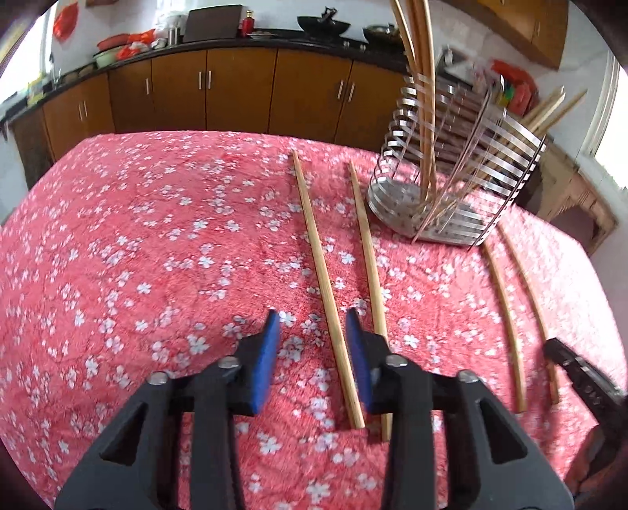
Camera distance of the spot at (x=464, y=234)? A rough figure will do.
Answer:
Approx. 21 cm.
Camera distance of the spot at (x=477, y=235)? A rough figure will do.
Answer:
Approx. 21 cm.
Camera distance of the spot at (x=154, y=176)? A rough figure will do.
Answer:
Approx. 20 cm.
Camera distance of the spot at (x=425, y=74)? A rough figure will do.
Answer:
Approx. 11 cm.
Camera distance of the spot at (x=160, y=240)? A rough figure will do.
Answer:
Approx. 15 cm.
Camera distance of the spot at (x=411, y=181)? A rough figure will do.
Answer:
Approx. 26 cm.
